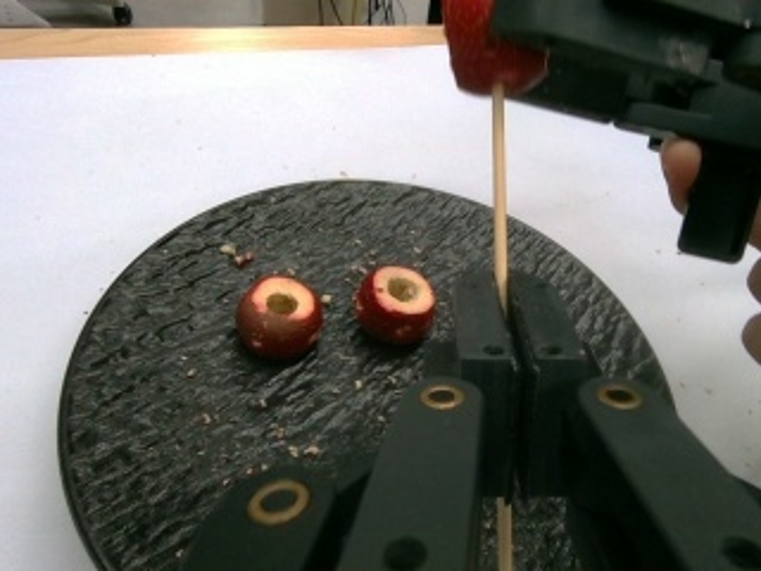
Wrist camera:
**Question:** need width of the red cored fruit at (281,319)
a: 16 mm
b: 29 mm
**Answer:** b

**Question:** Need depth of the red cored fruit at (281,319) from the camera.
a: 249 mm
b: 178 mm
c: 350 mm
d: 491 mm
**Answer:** b

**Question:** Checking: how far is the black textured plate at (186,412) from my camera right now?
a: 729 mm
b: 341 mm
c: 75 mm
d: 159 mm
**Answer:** d

